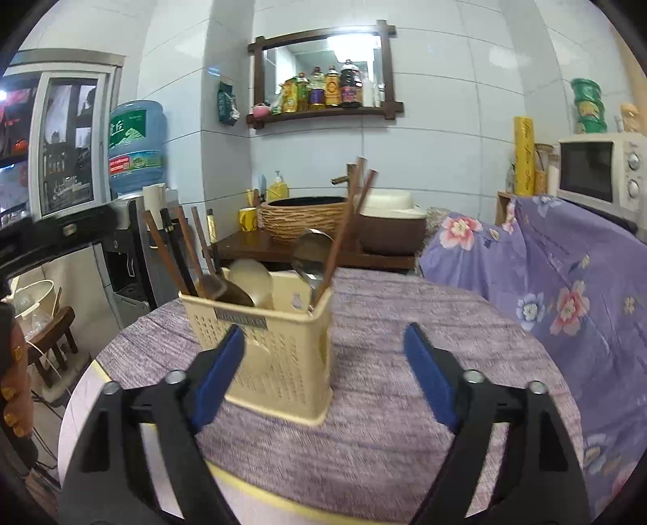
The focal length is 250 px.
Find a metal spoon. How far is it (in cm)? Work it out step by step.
Position in the image: (311, 248)
Edges: (292, 265), (324, 273)
Apparent span = sqrt((324 - 292)^2 + (273 - 265)^2) = 33 px
Actual span ≈ 3.1 cm
Distance = focal length * actual span / apparent span = 250 * 3.1 / 33 = 23.5 cm
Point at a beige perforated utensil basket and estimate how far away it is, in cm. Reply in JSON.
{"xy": [282, 378], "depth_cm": 21.1}
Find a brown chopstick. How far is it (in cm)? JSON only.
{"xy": [162, 252], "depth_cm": 20.2}
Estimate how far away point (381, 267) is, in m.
0.772
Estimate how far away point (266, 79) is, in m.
1.055
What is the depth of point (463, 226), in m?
0.680
